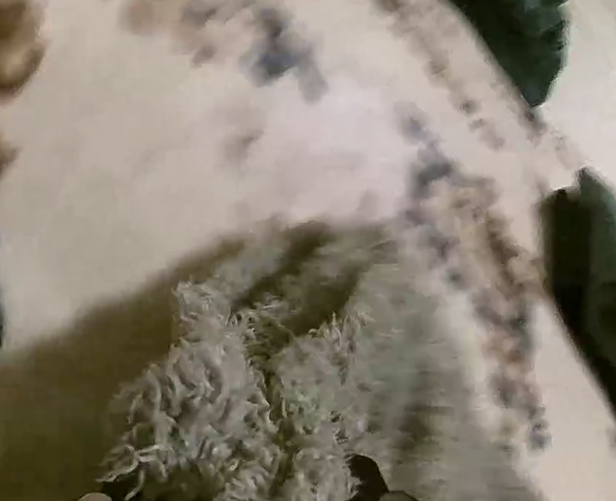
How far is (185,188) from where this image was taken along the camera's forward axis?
0.177m

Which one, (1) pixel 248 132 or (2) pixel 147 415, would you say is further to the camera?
(1) pixel 248 132

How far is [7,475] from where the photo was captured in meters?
0.092

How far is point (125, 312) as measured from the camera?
0.451 feet

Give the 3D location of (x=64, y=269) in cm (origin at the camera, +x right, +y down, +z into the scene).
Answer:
(-7.7, 0.5, 13.0)

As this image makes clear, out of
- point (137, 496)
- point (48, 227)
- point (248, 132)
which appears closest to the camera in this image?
point (137, 496)

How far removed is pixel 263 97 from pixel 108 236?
13.4cm

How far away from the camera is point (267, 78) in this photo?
251mm

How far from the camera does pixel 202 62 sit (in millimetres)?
220

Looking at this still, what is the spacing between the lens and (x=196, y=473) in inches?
3.27

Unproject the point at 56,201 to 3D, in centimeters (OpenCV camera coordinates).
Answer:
(-8.4, -1.8, 13.7)

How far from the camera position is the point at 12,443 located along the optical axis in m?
0.097

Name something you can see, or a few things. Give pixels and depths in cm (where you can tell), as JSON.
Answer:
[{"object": "blanket", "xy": [126, 128], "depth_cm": 17.1}, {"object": "pants", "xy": [230, 388]}]

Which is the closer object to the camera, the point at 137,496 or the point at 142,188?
the point at 137,496

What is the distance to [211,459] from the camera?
0.085 meters

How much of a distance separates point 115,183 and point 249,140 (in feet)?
0.262

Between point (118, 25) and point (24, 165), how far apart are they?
104mm

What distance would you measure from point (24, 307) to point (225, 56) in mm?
179
